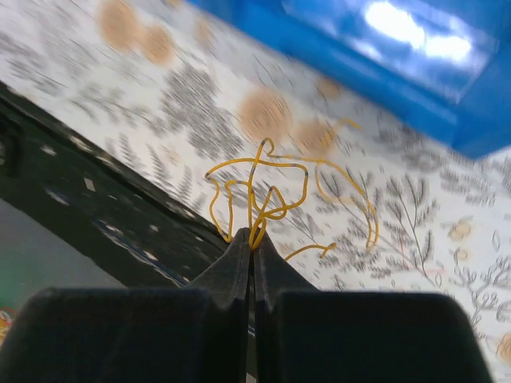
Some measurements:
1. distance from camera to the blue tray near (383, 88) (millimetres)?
about 156 mm
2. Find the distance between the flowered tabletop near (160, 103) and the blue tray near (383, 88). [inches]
about 7.3 in
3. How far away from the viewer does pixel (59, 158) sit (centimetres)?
about 34.0 cm
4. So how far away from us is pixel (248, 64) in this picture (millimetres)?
about 230 mm
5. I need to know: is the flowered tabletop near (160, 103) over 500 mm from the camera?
nope
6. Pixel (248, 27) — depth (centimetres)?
about 16.8 cm
